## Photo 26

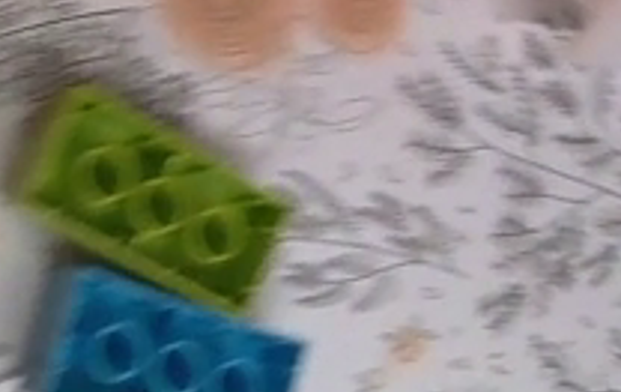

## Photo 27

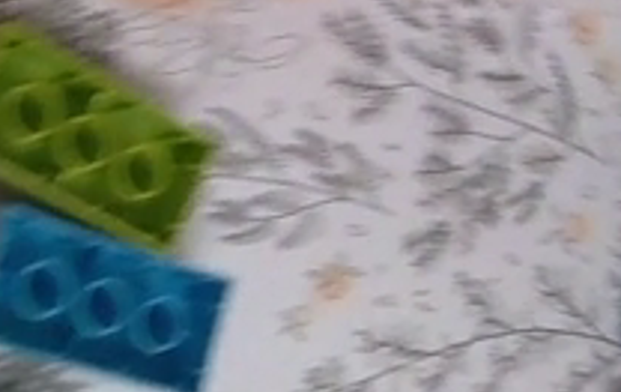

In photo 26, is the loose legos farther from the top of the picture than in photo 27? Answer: yes
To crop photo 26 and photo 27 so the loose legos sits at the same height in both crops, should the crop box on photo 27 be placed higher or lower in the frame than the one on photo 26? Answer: higher
